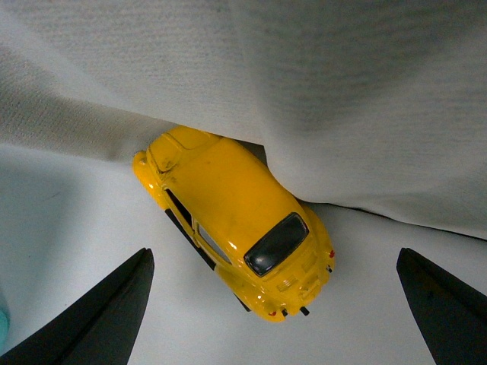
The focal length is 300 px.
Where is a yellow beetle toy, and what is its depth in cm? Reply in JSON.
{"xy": [231, 228], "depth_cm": 10.4}
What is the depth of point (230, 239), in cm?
10.4
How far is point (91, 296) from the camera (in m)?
0.075
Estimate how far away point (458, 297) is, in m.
0.076
